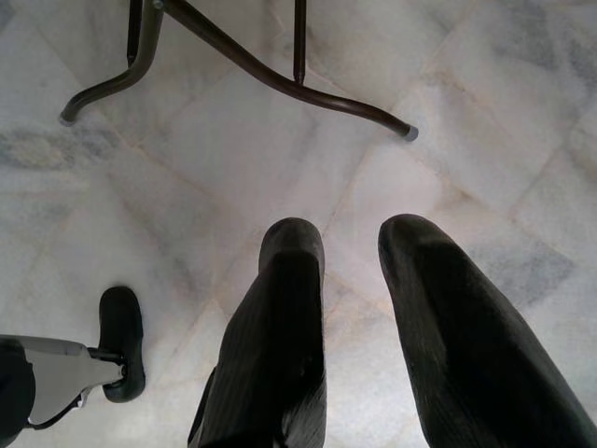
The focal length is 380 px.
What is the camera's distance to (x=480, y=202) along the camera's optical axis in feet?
2.172

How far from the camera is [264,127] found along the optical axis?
0.681 meters

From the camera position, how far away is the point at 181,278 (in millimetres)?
667

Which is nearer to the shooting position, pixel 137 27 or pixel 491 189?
pixel 137 27

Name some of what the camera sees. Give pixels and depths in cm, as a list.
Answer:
- tiled floor (448,111): 67.3 cm

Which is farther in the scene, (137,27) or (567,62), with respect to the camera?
(567,62)

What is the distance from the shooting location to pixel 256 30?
2.272 feet

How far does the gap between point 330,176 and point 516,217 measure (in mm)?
333

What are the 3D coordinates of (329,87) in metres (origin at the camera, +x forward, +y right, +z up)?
(0.681, 0.056, 0.242)

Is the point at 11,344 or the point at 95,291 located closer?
the point at 11,344

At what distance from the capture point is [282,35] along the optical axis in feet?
2.264

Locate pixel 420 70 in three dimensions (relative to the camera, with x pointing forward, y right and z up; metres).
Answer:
(0.678, 0.219, 0.272)

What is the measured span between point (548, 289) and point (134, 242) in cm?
73.3

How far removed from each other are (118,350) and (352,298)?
1.303 ft

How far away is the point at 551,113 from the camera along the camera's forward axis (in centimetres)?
66.7

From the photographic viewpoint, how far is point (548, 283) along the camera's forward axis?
2.135 ft

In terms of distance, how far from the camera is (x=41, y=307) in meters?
0.674

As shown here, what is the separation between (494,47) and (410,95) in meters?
0.177
